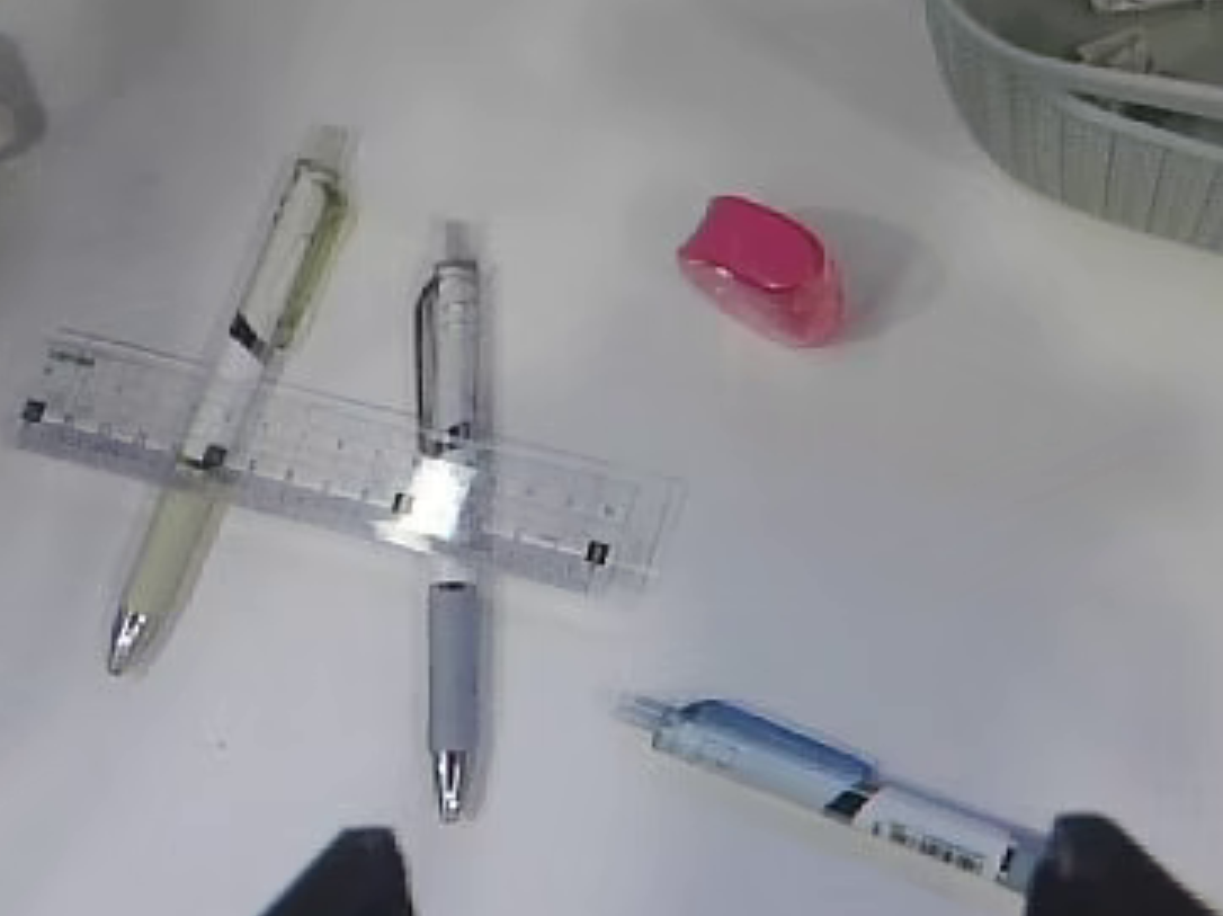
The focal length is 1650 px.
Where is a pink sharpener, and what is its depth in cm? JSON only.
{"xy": [758, 261], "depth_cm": 37.6}
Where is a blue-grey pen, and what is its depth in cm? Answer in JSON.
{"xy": [711, 735], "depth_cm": 37.9}
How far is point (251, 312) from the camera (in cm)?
42.0
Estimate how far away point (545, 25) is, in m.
0.437
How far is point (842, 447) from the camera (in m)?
0.399
